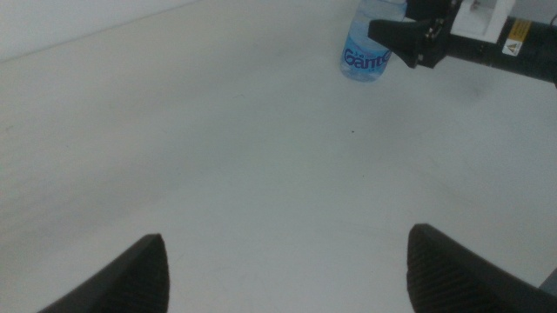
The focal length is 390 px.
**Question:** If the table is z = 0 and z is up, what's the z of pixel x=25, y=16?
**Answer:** Pixel x=25, y=16 is 5.8 centimetres above the table.

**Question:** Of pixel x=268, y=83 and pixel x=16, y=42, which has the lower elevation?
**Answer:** The one that's lower is pixel x=268, y=83.

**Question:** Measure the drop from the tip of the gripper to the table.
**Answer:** The tool tip's height over the table is 26.4 centimetres.

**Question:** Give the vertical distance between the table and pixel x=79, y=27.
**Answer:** Pixel x=79, y=27 is 2.0 centimetres above the table.

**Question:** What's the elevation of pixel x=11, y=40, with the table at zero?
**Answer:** Relative to the table, the height of pixel x=11, y=40 is 3.1 centimetres.

